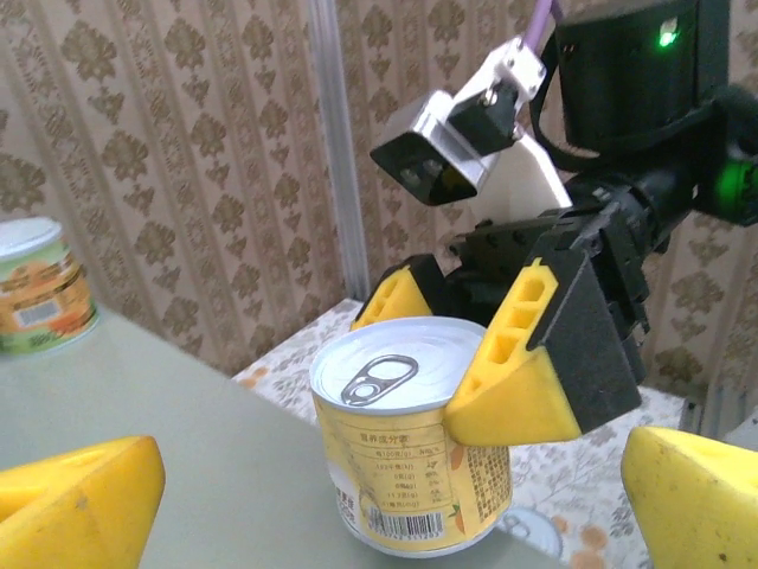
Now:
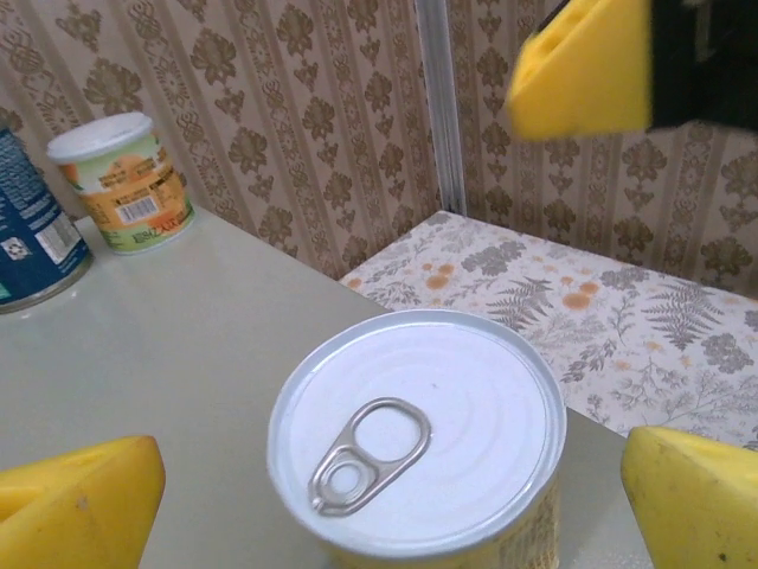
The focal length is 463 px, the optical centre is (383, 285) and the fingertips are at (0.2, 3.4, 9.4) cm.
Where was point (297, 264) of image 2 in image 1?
[203, 367]
